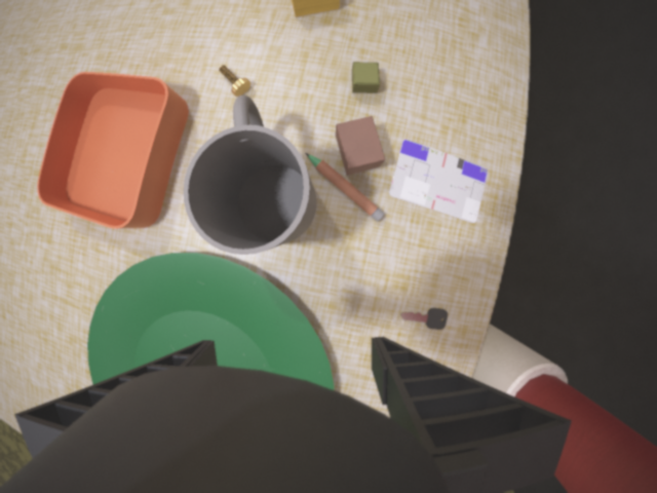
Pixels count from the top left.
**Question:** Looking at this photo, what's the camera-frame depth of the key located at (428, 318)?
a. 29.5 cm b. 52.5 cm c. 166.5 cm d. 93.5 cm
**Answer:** a. 29.5 cm

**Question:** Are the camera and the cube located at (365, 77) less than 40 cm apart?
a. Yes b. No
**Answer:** a. Yes

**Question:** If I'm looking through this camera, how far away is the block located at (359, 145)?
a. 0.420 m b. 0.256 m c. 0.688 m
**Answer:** b. 0.256 m

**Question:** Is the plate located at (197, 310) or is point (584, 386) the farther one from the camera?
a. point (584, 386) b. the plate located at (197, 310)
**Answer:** a. point (584, 386)

